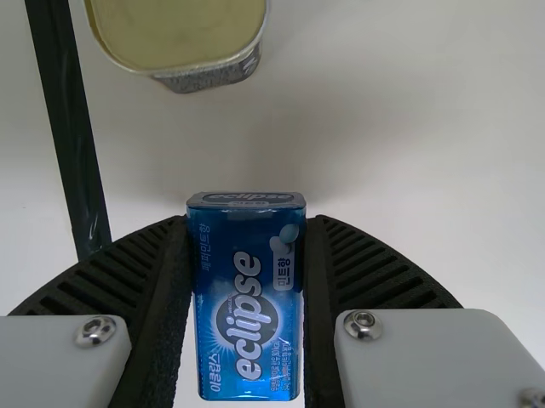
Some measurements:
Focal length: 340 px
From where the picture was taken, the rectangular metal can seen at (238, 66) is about 129 millimetres away.
